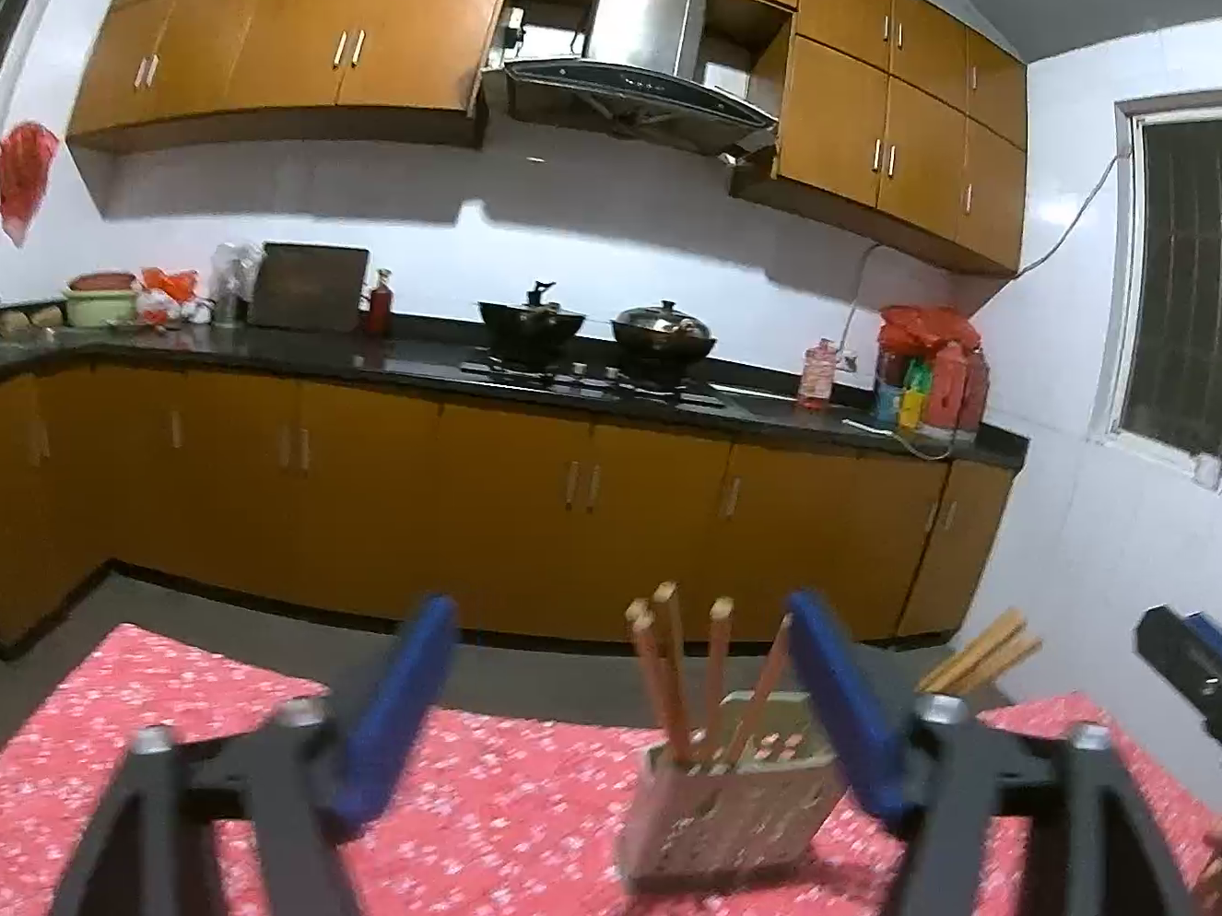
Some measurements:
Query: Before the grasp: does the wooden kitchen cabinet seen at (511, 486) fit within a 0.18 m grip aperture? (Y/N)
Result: N
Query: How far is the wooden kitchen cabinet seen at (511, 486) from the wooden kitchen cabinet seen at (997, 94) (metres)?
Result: 2.316 m
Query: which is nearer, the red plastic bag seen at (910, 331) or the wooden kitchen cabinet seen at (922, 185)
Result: the wooden kitchen cabinet
